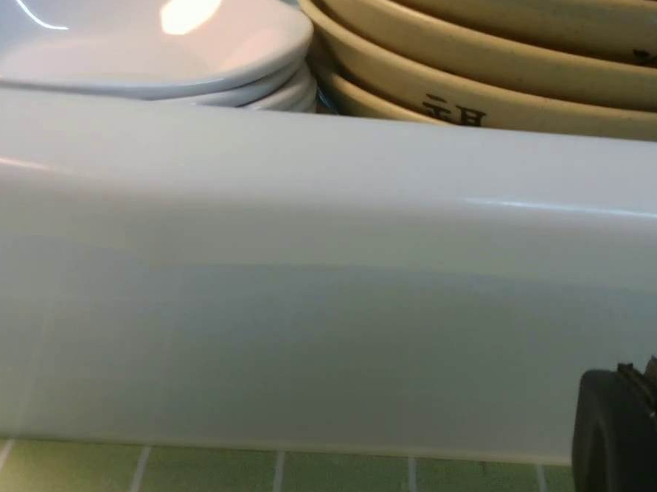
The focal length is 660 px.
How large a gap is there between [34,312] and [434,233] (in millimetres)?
107

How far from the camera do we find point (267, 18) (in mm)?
264

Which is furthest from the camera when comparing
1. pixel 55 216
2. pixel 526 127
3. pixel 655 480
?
pixel 526 127

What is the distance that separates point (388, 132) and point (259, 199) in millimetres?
38

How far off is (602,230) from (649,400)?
5.7 centimetres

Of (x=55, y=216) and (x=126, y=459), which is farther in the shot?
(x=126, y=459)

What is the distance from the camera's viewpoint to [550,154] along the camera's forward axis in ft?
0.525

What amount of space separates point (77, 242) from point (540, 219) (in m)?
0.106

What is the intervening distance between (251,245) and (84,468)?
12.8 cm

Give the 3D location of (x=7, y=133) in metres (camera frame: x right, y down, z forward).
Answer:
(-0.070, -0.025, 0.155)

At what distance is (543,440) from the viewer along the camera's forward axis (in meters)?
0.222

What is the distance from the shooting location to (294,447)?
239 millimetres

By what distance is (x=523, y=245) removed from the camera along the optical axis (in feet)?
0.491

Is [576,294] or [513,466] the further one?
[513,466]

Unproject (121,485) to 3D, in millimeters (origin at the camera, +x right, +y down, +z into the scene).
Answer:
(-69, 80, 230)

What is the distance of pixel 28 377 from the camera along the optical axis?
0.209m

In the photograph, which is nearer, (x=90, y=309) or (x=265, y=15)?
(x=90, y=309)

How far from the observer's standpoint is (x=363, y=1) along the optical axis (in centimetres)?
22.9

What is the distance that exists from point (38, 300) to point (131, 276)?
0.028 m

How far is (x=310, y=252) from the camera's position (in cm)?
15.6

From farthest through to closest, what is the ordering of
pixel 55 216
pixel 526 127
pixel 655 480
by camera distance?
pixel 526 127, pixel 55 216, pixel 655 480

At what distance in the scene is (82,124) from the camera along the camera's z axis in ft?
0.523

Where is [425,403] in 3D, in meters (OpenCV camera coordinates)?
(0.031, 0.050, 0.208)
